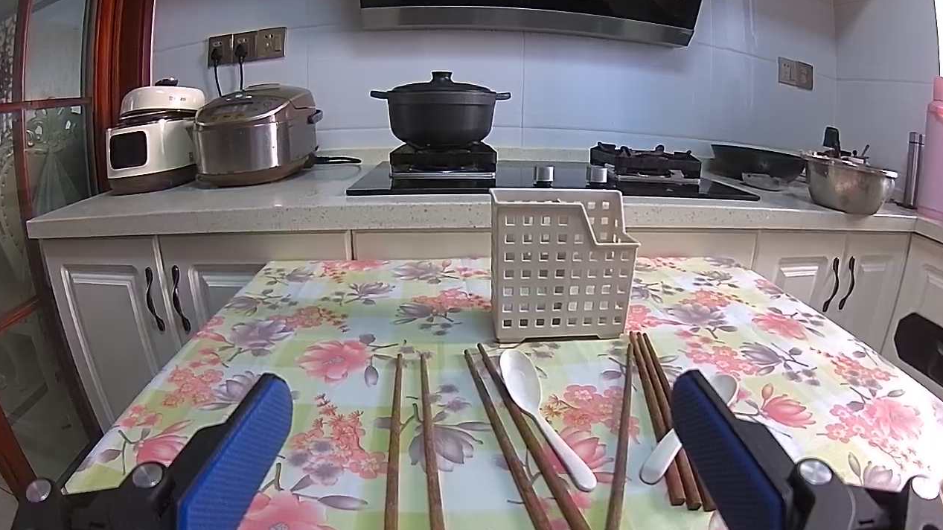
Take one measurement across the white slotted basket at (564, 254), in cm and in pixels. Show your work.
True span: about 14.6 cm
Edge pixels: (492, 265), (634, 263)
Span in pixels = sqrt((634 - 492)^2 + (265 - 263)^2) = 142 px
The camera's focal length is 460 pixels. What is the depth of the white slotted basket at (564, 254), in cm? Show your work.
Depth = focal length * true span / span in pixels = 460 * 14.6 / 142 = 47.3 cm
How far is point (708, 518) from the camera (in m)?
0.24
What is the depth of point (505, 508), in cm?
26.0
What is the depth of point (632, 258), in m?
0.45
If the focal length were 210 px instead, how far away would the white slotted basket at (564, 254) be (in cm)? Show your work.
Depth = focal length * true span / span in pixels = 210 * 14.6 / 142 = 21.6 cm
